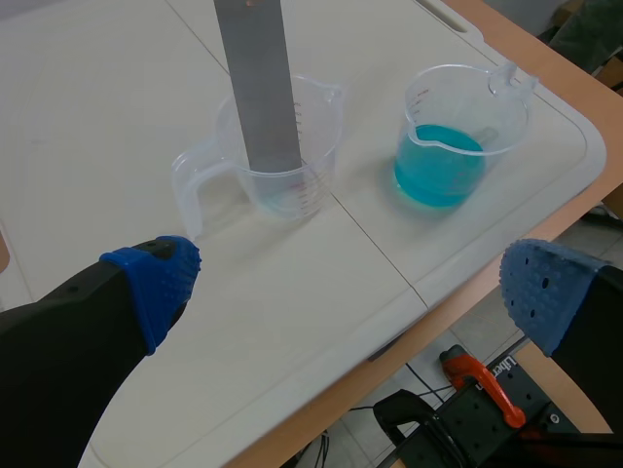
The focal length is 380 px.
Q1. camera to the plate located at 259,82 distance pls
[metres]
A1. The camera is 0.279m from the plate located at 259,82.

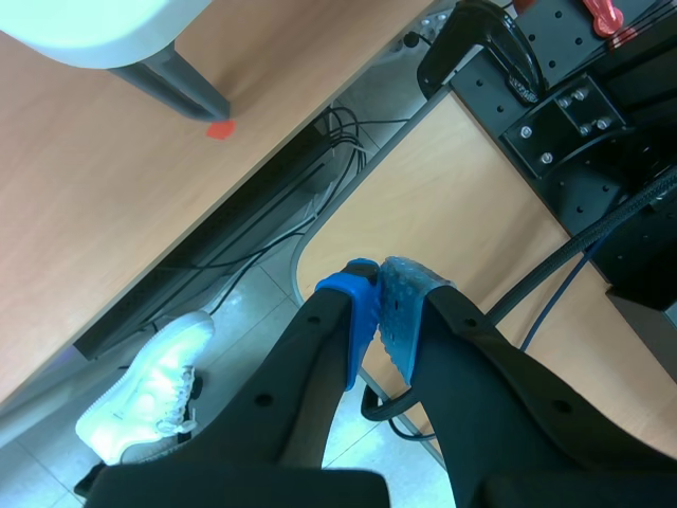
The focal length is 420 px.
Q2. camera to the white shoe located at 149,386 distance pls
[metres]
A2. The camera is 0.681m from the white shoe located at 149,386.

